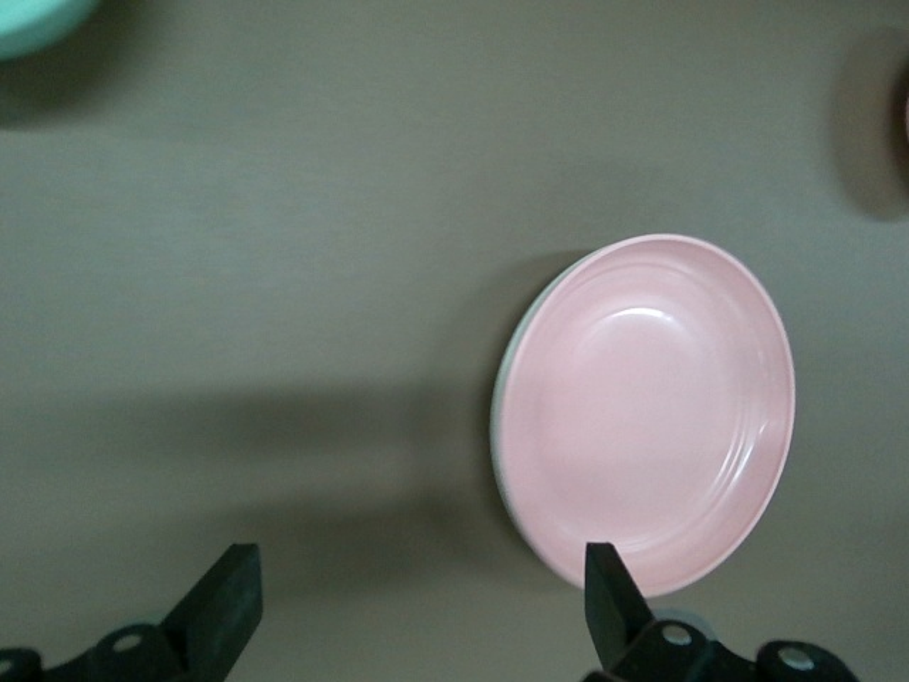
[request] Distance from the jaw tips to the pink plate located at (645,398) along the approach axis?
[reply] approximately 15.9cm
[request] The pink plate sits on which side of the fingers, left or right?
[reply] right
